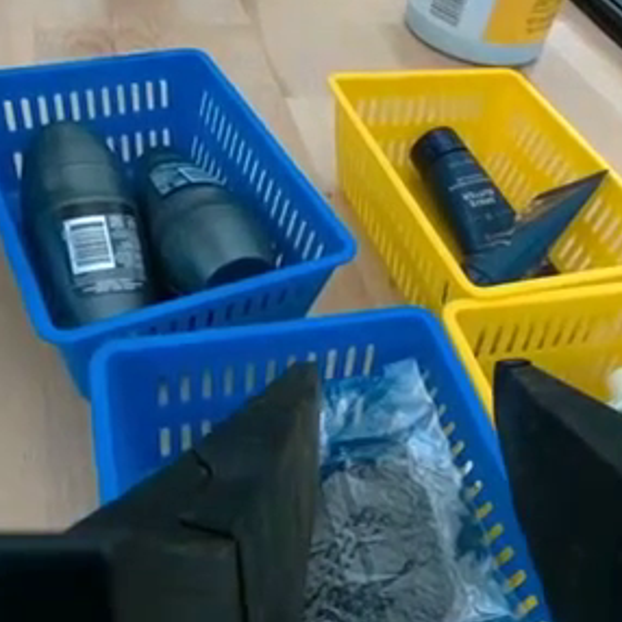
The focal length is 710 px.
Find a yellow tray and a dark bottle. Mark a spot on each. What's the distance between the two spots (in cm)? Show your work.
Yellow tray: at (583, 331), depth ≈ 27.8 cm
Dark bottle: at (212, 242), depth ≈ 26.8 cm
Offset in the image plane ≈ 14.9 cm
Depth offset = 27.8 − 26.8 = 1.0 cm
Straight-line distance = √(offset in the image plane² + depth offset²) = √(14.9² + 1.0²) = 14.9 cm
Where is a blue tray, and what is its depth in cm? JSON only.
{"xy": [157, 98], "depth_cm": 33.5}
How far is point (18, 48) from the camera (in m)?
0.413
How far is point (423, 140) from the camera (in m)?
0.370
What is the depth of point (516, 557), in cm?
19.5
